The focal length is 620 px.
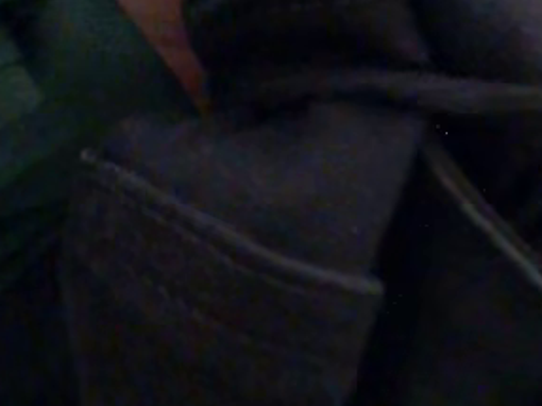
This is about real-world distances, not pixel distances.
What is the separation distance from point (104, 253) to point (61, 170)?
0.119 ft

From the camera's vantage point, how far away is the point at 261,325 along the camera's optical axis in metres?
0.068

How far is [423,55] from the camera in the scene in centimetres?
7.5

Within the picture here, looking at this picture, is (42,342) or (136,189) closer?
(136,189)

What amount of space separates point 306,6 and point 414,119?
0.062 ft

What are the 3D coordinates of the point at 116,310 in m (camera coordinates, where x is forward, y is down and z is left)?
(0.074, 0.013, 0.019)

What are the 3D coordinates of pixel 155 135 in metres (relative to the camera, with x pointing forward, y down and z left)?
(0.078, -0.009, 0.015)

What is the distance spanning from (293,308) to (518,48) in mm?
41

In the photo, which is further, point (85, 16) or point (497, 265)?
point (85, 16)

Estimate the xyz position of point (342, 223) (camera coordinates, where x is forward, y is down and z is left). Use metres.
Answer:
(0.070, 0.002, -0.008)

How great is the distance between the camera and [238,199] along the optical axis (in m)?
0.069

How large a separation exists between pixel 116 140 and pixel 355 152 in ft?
0.099

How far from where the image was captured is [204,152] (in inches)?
2.95

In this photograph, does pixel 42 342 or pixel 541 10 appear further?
pixel 42 342

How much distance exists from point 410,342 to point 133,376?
0.116ft

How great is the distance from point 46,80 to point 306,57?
0.043 meters

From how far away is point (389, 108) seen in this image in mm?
75

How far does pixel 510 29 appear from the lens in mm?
74

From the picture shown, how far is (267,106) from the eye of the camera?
81 millimetres

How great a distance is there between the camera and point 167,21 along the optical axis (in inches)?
4.55

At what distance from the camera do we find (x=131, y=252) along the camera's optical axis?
7.2 centimetres
